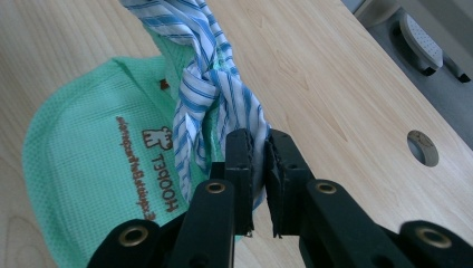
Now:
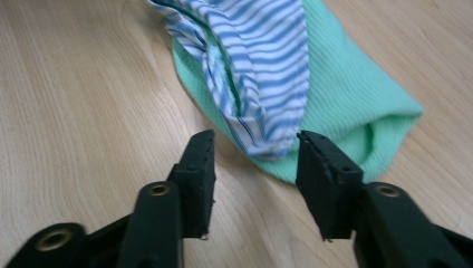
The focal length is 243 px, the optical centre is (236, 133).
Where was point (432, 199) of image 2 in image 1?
out of view
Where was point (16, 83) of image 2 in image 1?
out of view
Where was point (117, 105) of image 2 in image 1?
out of view
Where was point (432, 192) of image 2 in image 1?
out of view
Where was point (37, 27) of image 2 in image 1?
out of view
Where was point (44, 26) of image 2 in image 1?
out of view
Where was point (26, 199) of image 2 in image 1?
out of view
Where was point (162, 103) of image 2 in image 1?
out of view
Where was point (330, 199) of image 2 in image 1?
on the gripper
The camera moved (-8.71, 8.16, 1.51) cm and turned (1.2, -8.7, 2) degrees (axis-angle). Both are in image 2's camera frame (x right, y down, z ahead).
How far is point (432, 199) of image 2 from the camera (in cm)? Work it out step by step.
Match in image 1: out of view, so can't triangulate
Depth ≈ 14.9 cm
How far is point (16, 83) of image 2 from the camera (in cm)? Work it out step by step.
Match in image 1: out of view, so can't triangulate
Depth ≈ 13.6 cm
